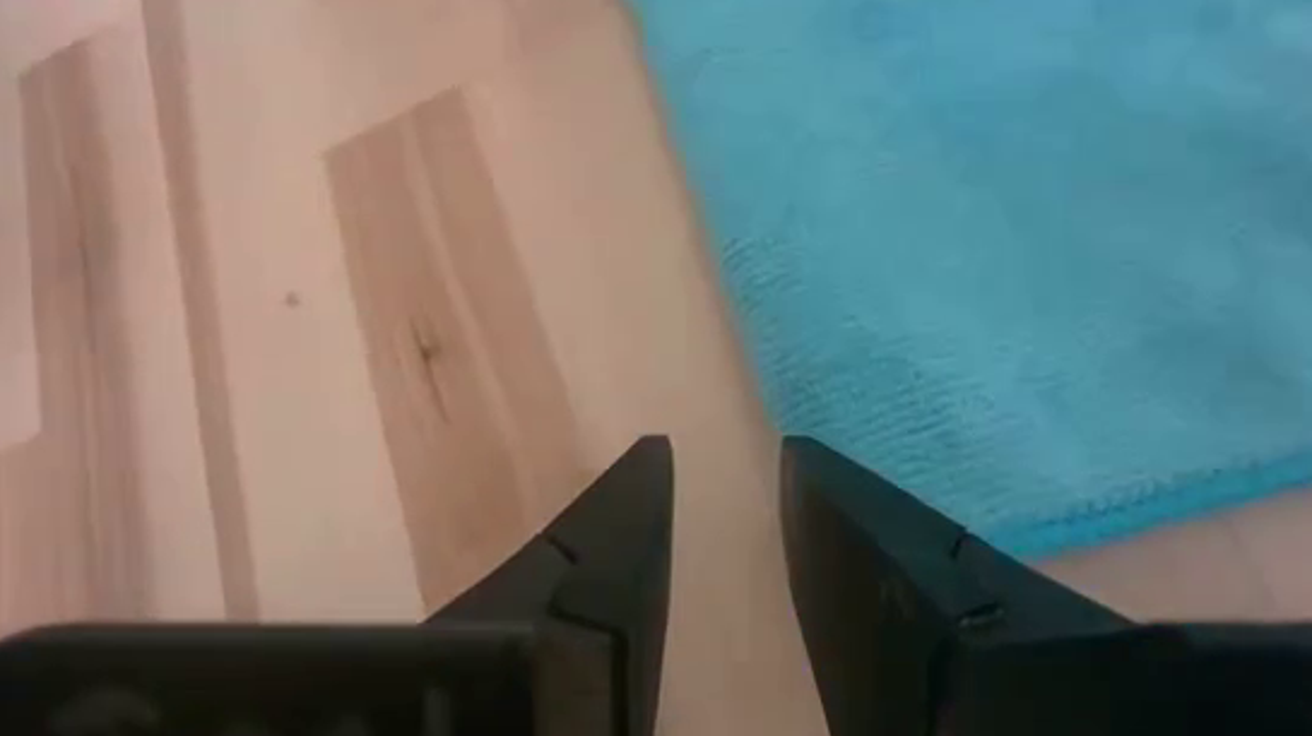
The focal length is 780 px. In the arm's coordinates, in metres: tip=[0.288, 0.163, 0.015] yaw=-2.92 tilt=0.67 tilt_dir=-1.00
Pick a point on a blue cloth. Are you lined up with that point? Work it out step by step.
Blue cloth: at (1041, 99)
Going straight down, the gripper lands at: (753, 478)
Offset right in the image ≈ 0.055 m
Offset up in the image ≈ 0.067 m
Image right, in the arm's axes = (cos(yaw), sin(yaw)) = (cos(-2.92), sin(-2.92)) = (-0.976, -0.220)
Image up, in the arm's axes = (-sin(yaw), cos(yaw)) = (0.220, -0.976)
Move = offset right * image right + offset up * image up = 0.055 * (-0.976, -0.220) + 0.067 * (0.220, -0.976) = (-0.039, -0.077) m
New position = tip + move = (0.288, 0.163) + (-0.039, -0.077) = (0.249, 0.086) m
Distance to move = sqrt((-0.039)^2 + (-0.077)^2) = 0.086 m
Lined up (within 0.02 m)? 0.086 >= 0.02, so no
